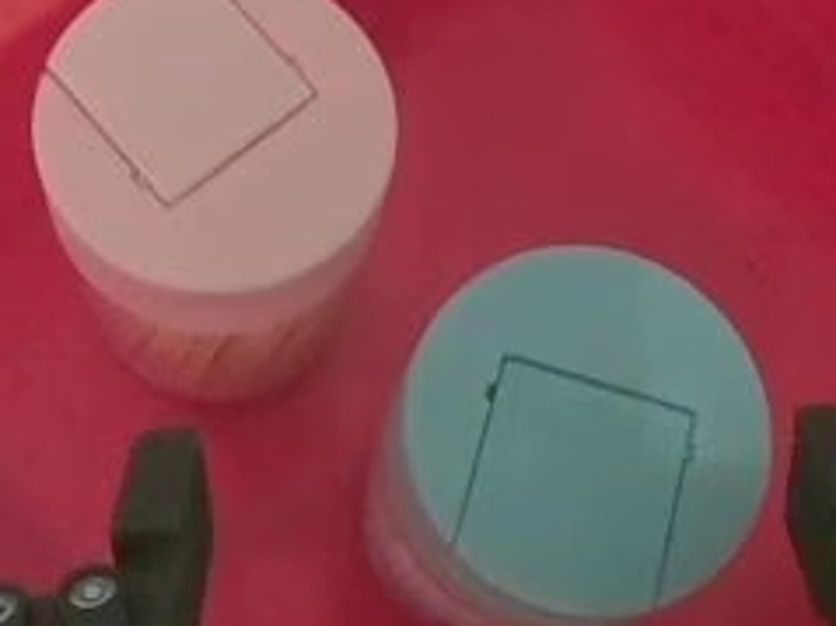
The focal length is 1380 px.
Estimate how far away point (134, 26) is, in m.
0.191
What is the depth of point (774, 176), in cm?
28.8
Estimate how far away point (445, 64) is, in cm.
28.6
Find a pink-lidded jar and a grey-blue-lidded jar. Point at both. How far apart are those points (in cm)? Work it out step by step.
Pink-lidded jar: pixel (215, 110), depth ≈ 18.8 cm
Grey-blue-lidded jar: pixel (571, 466), depth ≈ 17.9 cm
Gap in the image plane ≈ 6.7 cm
Depth gap = 18.8 − 17.9 = 0.9 cm
Distance = √(gap in the image plane² + depth gap²) = √(6.7² + 0.9²) = 6.8 cm
